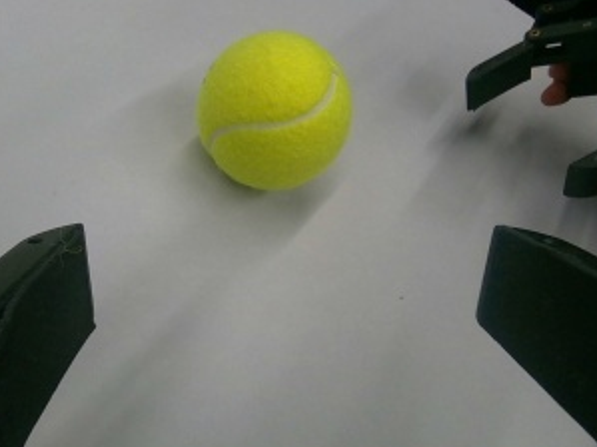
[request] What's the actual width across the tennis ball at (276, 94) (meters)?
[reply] The tennis ball at (276, 94) is approximately 0.061 meters in width.
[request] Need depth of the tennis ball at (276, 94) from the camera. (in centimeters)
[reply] The tennis ball at (276, 94) has a depth from the camera of 15.8 centimeters.
